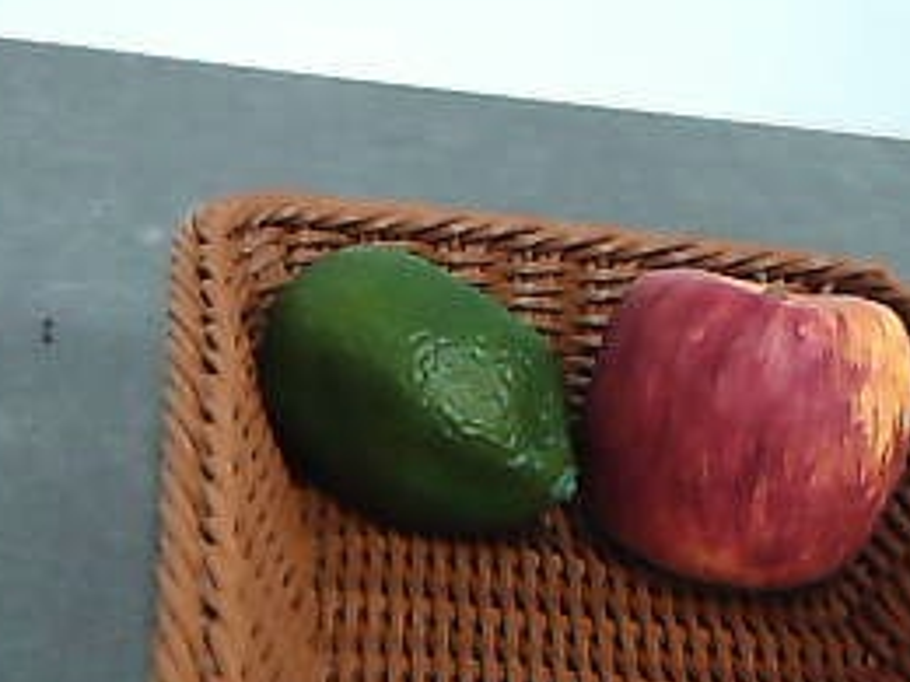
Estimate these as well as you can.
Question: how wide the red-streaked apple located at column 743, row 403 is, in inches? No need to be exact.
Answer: roughly 3 in

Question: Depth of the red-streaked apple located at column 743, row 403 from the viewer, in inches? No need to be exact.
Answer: roughly 13 in

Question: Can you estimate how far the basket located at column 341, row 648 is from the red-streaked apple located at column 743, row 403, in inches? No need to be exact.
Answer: roughly 4 in

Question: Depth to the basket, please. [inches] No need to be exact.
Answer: roughly 13 in

